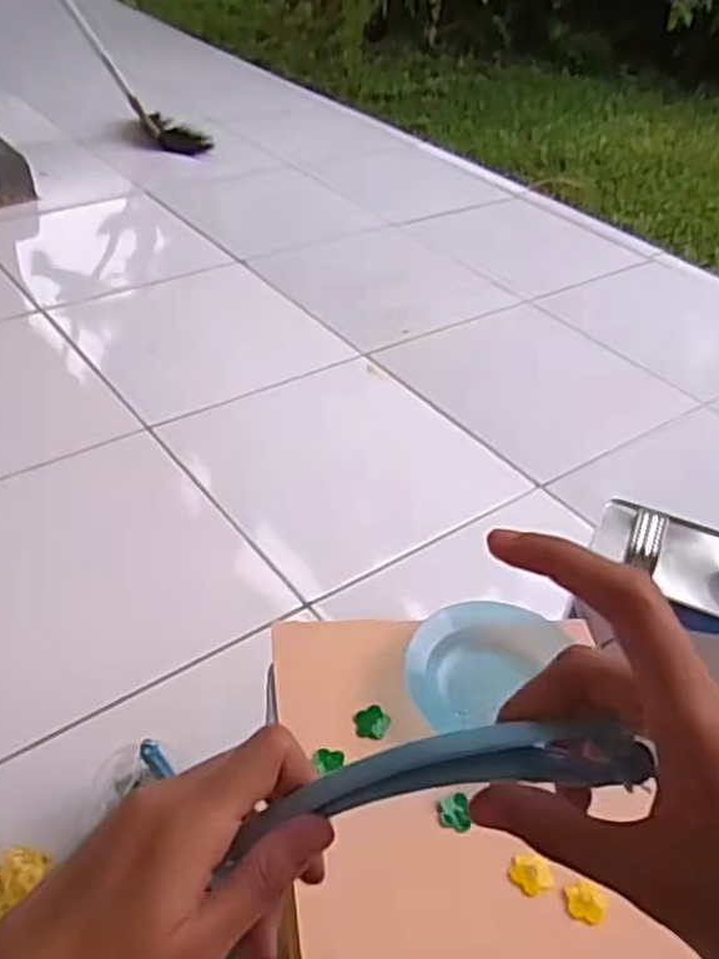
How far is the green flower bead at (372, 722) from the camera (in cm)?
55.3
